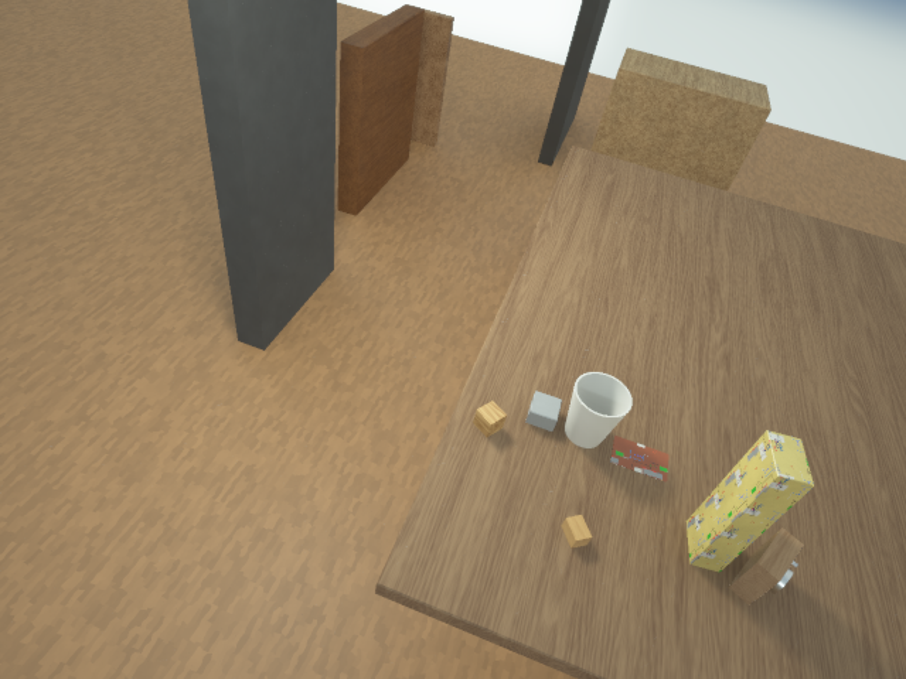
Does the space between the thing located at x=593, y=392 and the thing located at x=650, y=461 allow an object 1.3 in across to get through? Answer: No
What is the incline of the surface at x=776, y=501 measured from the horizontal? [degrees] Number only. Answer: 90
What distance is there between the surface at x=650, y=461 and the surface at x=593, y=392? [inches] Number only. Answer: 5.3
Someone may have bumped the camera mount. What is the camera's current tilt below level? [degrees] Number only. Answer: 44
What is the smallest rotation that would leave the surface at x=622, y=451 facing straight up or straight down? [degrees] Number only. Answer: 0
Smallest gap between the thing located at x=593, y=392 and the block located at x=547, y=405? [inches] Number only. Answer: 0.5
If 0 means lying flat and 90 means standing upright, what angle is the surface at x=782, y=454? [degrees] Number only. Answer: 1
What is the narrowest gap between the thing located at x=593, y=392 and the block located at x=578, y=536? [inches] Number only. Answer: 4.9
